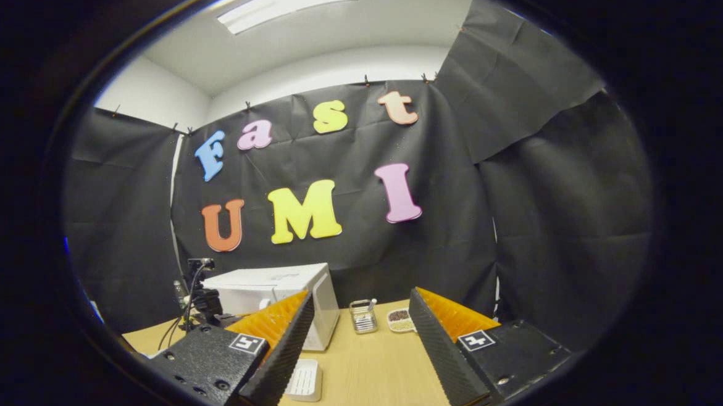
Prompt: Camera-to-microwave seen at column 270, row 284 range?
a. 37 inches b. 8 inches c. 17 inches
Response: c.

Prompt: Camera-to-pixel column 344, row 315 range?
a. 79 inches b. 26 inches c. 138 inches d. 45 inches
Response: b.

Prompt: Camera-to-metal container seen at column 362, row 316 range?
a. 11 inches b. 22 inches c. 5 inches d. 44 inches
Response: b.

